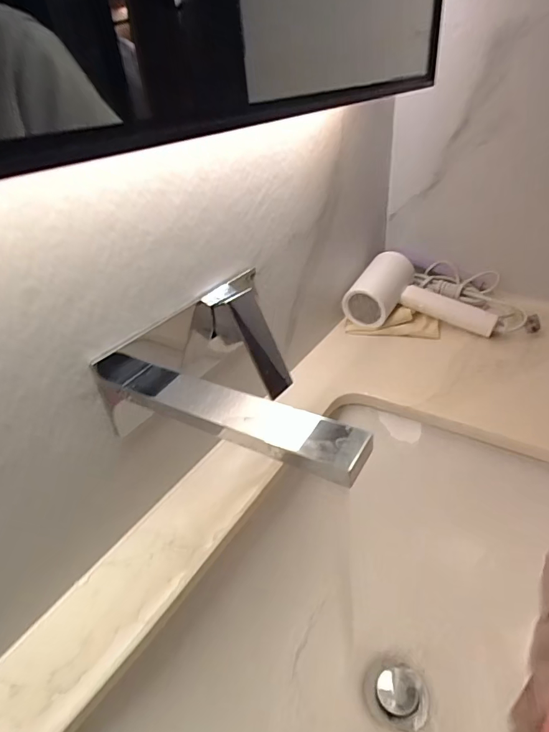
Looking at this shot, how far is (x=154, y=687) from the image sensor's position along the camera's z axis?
357 millimetres

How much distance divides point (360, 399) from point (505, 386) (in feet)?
0.611

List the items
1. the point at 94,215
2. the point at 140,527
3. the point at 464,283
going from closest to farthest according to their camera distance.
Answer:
the point at 94,215 → the point at 140,527 → the point at 464,283

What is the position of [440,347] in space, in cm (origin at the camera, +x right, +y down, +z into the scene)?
(24.4, -2.8, 62.3)

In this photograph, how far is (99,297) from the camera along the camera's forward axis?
308 millimetres

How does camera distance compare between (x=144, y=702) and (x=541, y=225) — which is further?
(x=541, y=225)

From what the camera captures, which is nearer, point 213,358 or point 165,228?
point 165,228

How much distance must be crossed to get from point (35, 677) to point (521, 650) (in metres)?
0.420

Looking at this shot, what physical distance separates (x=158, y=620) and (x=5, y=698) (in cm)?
10.7

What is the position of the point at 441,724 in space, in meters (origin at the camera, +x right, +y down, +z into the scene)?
(0.149, 0.321, 0.379)

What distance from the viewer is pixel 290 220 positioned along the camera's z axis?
49.3cm

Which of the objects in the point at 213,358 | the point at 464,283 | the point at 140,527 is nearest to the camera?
the point at 140,527

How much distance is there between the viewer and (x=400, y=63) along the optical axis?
893 mm

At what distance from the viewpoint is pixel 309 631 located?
438 millimetres

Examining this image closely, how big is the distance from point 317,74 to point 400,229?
516mm

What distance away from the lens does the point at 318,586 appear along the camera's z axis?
0.468m

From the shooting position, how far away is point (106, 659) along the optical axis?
0.311 m

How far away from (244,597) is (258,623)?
0.027 metres

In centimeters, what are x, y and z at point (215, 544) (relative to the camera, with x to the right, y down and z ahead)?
(-5.4, 16.2, 38.5)

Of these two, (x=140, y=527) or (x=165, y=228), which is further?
(x=140, y=527)

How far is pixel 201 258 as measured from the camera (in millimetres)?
389

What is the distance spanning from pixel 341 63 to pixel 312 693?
1.112 metres

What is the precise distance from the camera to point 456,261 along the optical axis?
0.790 metres
